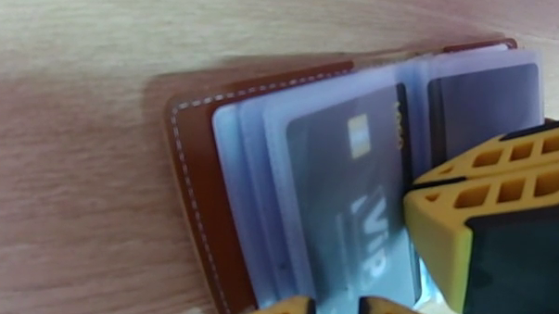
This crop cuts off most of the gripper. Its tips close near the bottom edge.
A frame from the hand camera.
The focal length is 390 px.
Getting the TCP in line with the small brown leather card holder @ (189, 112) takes 0.04 meters to the left and 0.04 meters up.
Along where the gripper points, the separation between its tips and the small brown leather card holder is 0.02 meters.
